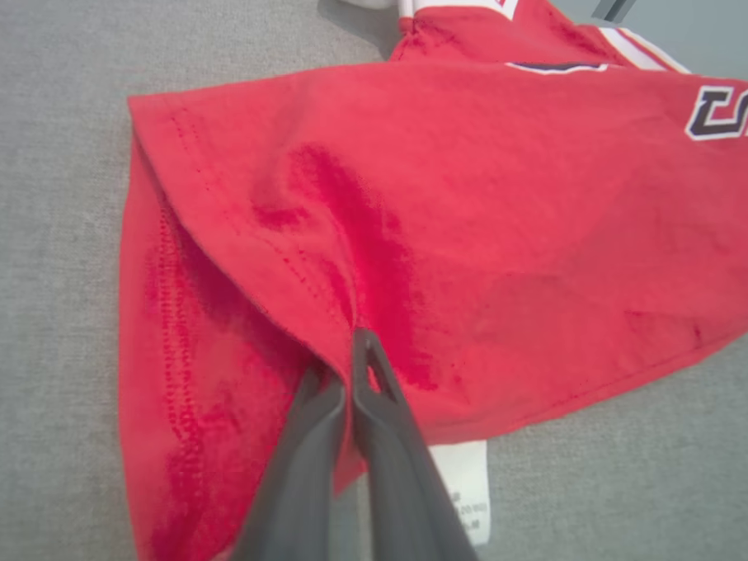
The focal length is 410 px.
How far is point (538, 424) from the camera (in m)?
0.141
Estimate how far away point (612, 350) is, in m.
0.148
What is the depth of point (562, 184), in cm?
14.4
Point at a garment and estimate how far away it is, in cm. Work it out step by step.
Position in the image: (533, 201)
Edge pixels: (378, 64), (542, 420)
Size in the image = √((542 − 378)² + (420 − 64)²) = 392 px
Real size ≈ 14.2 cm
Distance = focal length × real size ÷ size in the image = 410 × 14.2 ÷ 392 = 14.9 cm
